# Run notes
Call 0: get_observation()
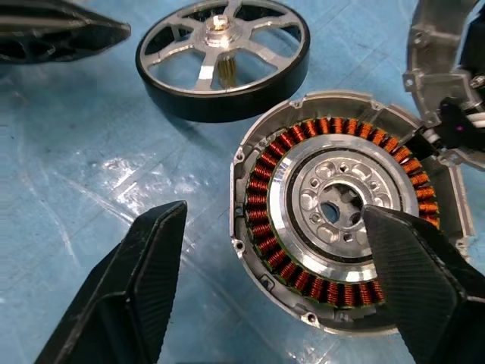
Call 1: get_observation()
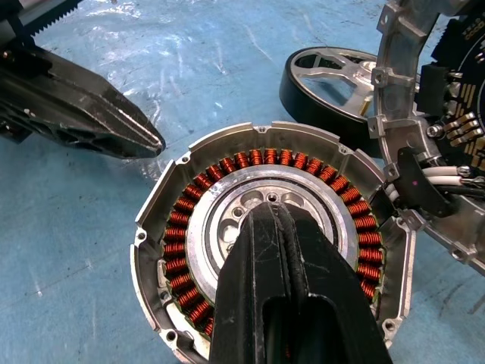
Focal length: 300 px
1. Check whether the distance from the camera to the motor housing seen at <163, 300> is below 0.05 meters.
No
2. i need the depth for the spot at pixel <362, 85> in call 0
0.170 meters
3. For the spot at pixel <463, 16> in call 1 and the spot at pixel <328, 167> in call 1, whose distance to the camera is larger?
The spot at pixel <328, 167> in call 1
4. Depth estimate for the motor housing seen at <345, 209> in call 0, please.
0.124 meters
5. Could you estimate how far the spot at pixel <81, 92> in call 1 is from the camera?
0.114 meters
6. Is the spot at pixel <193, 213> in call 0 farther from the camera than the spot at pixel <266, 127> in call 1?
Yes
